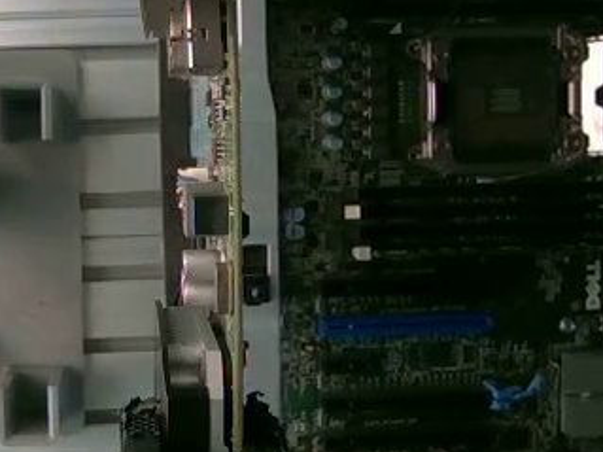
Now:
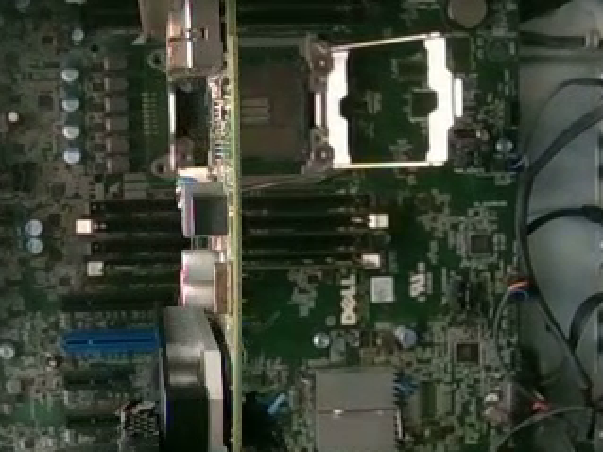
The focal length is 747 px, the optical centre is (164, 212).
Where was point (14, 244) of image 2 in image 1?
hidden
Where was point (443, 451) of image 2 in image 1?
out of view
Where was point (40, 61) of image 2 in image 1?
[299, 49]
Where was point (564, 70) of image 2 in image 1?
out of view
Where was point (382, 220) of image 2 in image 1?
out of view
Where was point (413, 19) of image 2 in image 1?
out of view
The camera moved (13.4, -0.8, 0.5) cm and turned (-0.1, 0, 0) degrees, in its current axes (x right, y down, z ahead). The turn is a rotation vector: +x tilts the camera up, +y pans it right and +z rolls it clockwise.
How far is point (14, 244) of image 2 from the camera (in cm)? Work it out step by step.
Match in image 1: hidden, so can't triangulate
Depth ~ 38.6 cm
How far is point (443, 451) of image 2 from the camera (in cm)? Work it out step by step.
Match in image 1: out of view, so can't triangulate
Depth ~ 39.8 cm
